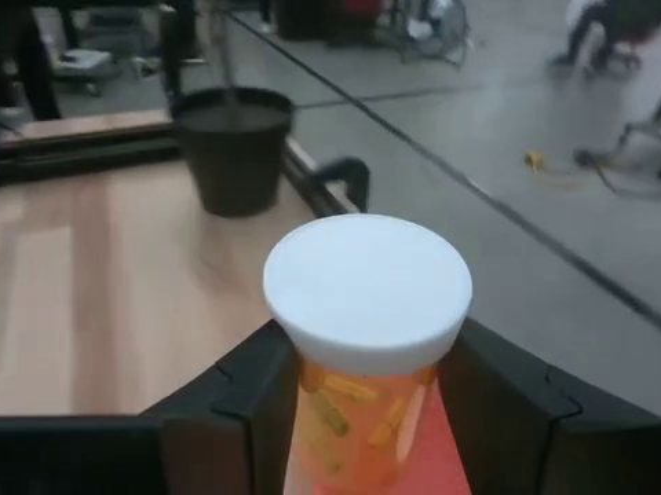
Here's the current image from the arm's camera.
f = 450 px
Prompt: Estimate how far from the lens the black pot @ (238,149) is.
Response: 38.5 cm

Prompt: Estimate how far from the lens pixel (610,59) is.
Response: 405.9 cm

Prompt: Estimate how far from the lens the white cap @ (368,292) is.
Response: 9.2 cm

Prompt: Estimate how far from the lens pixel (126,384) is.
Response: 28.5 cm

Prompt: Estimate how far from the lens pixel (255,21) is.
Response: 421.5 cm

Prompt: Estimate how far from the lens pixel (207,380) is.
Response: 6.9 cm

